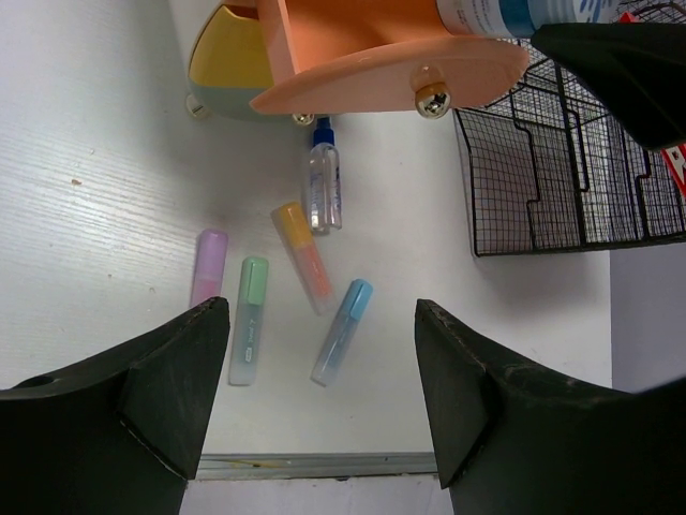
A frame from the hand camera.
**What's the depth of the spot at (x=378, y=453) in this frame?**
About 46.1 centimeters

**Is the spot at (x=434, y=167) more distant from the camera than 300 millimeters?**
Yes

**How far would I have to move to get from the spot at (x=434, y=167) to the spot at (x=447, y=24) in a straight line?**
About 33.8 centimeters

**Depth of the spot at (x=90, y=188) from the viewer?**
About 34.3 centimeters

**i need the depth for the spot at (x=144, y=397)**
About 8.5 centimeters

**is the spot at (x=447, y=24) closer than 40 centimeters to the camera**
Yes

